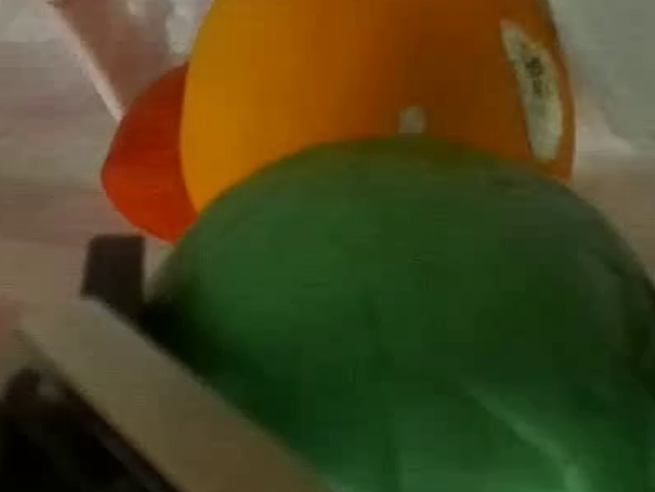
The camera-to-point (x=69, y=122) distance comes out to 262 mm.
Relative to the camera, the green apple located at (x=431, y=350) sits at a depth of 130 mm.
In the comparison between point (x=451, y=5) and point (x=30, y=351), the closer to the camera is point (x=30, y=351).
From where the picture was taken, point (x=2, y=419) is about 116 mm away.
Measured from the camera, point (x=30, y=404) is 116 mm away.
